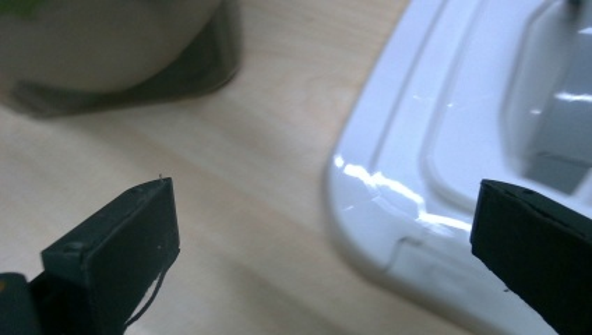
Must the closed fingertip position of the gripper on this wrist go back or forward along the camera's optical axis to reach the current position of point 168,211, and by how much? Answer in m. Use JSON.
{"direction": "back", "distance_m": 0.033}

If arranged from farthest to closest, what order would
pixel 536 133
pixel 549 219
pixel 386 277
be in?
pixel 536 133
pixel 386 277
pixel 549 219

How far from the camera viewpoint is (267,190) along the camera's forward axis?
137 mm

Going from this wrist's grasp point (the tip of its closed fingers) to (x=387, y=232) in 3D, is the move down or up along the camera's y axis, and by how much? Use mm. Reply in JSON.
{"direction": "down", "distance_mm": 21}

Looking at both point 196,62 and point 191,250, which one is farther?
point 196,62

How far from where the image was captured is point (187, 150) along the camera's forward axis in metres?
0.146

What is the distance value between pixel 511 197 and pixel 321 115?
9.5cm

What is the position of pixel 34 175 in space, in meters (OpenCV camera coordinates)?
(-0.124, 0.004, 0.143)

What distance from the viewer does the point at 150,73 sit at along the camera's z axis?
5.50 inches

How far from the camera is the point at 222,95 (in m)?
0.160

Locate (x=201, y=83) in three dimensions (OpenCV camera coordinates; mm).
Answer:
(-48, -43, 156)

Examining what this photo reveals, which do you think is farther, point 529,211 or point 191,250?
point 191,250

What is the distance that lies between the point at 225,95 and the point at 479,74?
13.5cm

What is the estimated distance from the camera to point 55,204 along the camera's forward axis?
0.447 ft

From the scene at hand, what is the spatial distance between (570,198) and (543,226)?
0.301ft

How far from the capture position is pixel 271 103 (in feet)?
0.513

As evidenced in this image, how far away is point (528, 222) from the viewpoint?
67 millimetres

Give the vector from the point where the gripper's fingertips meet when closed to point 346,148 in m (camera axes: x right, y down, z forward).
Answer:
(0.014, -0.015, 0.024)

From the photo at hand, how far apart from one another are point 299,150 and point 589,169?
0.128 meters

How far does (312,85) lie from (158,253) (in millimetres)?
116

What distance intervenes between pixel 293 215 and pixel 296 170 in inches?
0.83

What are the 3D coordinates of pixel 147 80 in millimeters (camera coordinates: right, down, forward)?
(-70, -41, 143)

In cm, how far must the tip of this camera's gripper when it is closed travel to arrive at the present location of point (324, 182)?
2.6

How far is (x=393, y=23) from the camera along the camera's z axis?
180 mm

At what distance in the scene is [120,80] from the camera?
0.451 feet

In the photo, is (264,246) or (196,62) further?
(196,62)

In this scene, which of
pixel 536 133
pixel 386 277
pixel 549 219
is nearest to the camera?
pixel 549 219
